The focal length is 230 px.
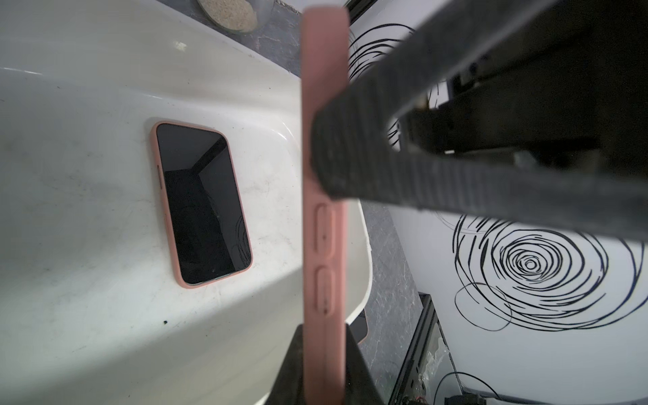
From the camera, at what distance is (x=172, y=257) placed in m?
0.20

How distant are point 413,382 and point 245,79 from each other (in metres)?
0.55

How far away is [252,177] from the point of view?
0.28m

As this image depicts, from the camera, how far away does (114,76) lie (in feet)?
0.61

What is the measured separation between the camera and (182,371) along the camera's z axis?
0.599ft

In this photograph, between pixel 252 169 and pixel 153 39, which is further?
pixel 252 169

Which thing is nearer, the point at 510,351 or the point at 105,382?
the point at 105,382

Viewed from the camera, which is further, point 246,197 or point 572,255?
point 572,255

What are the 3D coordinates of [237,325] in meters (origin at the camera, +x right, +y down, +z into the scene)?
(-0.084, 0.112, 0.225)

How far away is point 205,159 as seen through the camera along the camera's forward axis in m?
0.24

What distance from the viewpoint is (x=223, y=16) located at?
29.4 cm

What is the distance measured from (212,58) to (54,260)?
0.19m

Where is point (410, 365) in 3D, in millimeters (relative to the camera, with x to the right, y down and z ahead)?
(178, 302, 454)

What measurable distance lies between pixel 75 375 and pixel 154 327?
45mm

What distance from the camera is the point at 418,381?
45.3 centimetres

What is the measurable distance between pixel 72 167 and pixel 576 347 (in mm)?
852

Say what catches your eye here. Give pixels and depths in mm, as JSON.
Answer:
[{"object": "pink-cased phone", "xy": [324, 245], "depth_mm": 52}, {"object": "storage box", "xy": [87, 105], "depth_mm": 182}]

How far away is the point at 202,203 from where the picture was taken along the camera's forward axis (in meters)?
0.22
